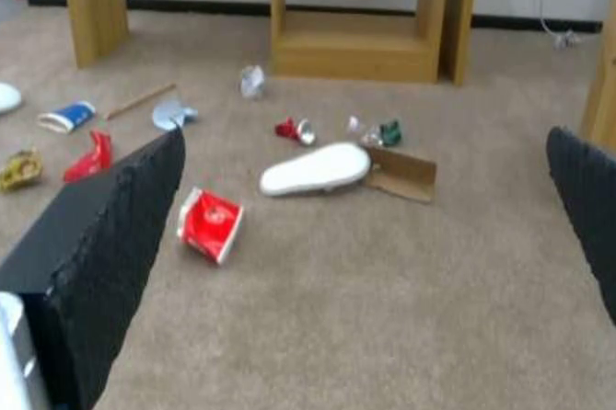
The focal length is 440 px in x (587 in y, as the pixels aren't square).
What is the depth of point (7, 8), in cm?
203.7
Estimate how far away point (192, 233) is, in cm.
82.8
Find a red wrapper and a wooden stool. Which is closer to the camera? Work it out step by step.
Red wrapper: at (209, 221), depth ≈ 86.5 cm
Wooden stool: at (350, 46), depth ≈ 151.9 cm
Compare the depths: 86.5 < 151.9
Closer to the camera: red wrapper
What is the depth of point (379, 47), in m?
1.53
